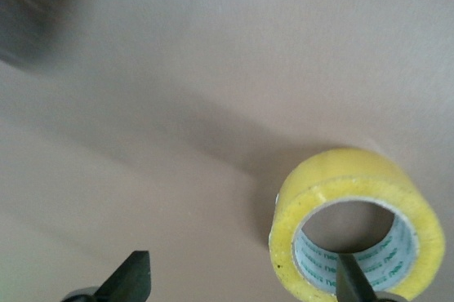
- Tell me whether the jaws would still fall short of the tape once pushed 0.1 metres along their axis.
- no
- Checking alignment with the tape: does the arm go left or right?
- right
